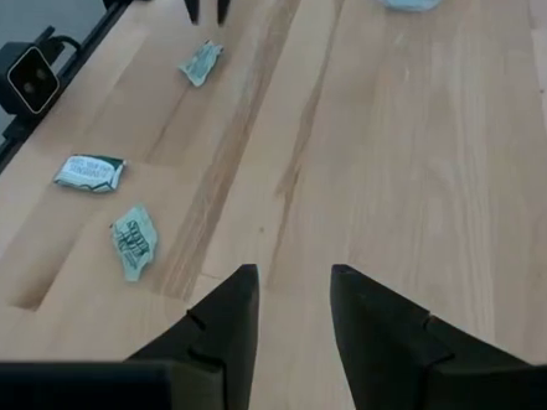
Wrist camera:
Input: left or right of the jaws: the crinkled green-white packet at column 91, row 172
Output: Pretty sure it's left.
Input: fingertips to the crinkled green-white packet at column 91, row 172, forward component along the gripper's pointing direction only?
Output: The crinkled green-white packet at column 91, row 172: 8.0 inches.
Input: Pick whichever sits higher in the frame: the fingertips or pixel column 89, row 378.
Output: The fingertips are higher in the frame.
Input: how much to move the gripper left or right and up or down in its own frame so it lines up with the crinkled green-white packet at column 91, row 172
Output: It's 5.3 inches left and 1.0 inches down in the gripper's frame.
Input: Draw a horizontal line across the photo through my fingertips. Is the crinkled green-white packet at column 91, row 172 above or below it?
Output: The crinkled green-white packet at column 91, row 172 appears above the fingertips in the photo.
